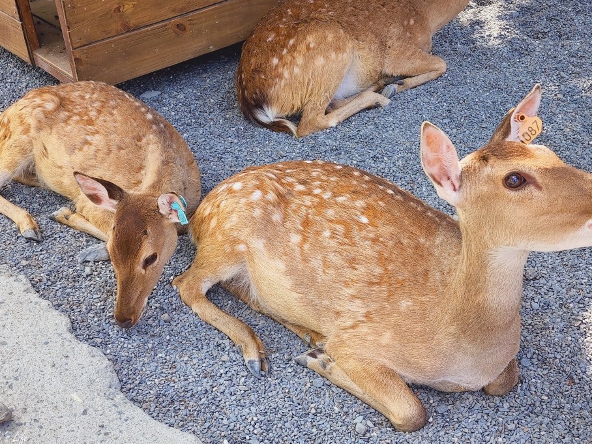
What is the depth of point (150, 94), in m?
5.094
